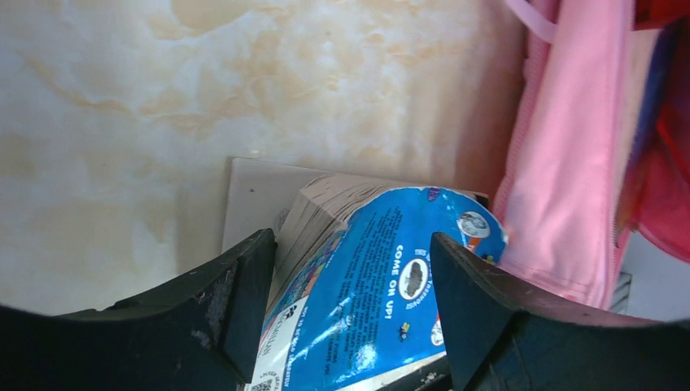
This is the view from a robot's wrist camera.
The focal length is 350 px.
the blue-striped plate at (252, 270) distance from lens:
no blue-striped plate in view
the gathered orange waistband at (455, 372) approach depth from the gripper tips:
gathered orange waistband not found
blue book pixel:
(382, 278)
